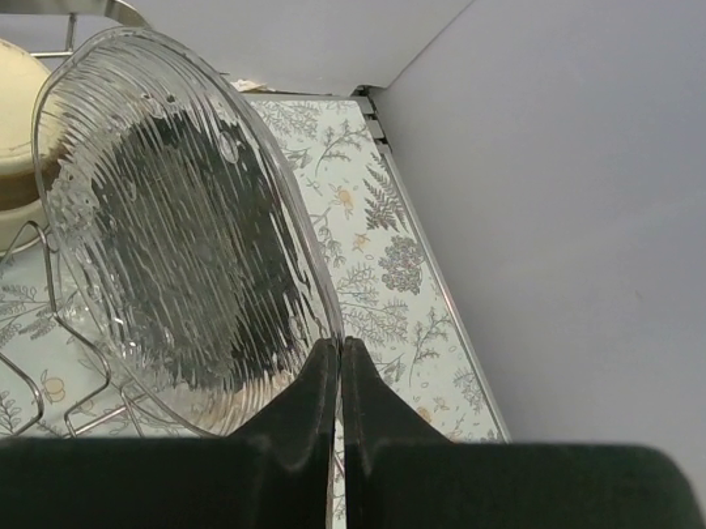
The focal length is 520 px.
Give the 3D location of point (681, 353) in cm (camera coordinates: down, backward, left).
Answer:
(7.1, -41.0, -26.4)

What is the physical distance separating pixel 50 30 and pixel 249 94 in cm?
17.3

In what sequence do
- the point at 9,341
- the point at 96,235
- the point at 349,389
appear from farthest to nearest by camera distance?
the point at 9,341 > the point at 96,235 > the point at 349,389

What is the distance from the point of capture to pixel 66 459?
33 mm

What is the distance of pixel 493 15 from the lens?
18.64 inches

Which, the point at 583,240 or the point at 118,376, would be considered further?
the point at 583,240

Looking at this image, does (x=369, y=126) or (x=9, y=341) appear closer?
(x=9, y=341)

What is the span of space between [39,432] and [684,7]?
50.1cm

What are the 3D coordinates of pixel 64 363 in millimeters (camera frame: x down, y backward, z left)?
(57, -288, 165)

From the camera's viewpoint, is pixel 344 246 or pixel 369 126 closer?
pixel 344 246

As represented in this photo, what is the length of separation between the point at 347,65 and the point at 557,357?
0.35 metres

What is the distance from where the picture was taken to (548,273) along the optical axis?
0.48 metres

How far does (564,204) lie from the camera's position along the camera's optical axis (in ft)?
1.50

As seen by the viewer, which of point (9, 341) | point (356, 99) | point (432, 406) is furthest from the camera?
point (356, 99)

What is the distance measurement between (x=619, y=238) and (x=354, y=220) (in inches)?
8.84

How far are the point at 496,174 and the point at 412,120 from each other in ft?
0.38

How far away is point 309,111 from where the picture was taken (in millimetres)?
487

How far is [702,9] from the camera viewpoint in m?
0.37

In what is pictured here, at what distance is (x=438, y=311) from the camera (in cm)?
49.7

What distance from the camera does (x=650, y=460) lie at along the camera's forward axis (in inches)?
1.30

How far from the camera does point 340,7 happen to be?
0.42 metres

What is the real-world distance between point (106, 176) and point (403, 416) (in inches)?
6.45

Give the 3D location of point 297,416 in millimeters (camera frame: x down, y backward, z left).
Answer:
(26, -88, 10)
